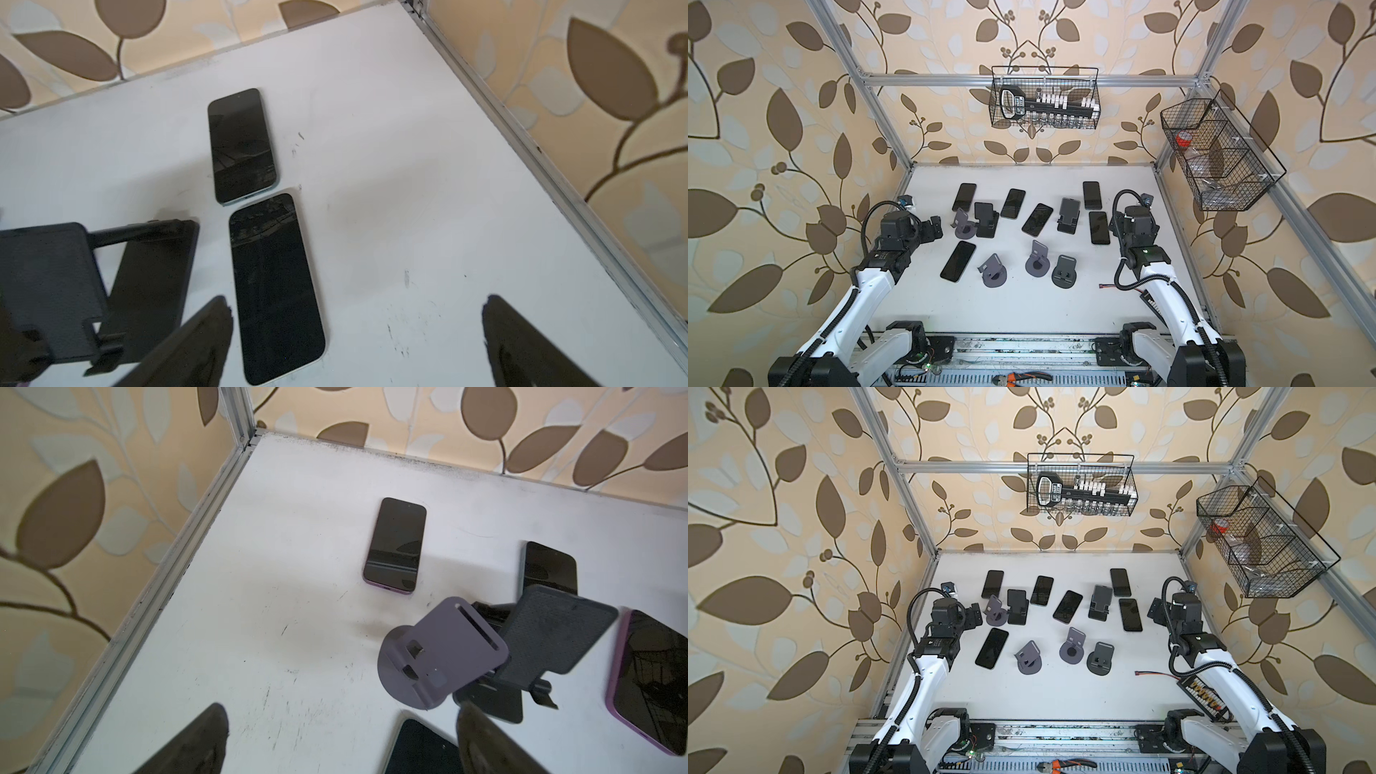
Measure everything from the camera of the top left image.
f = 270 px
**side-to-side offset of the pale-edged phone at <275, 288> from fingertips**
left: 7.6 cm

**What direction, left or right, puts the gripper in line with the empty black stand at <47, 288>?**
left

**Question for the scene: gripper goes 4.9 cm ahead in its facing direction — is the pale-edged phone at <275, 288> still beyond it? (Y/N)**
Y

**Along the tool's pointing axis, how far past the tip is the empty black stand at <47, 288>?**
about 6.0 cm

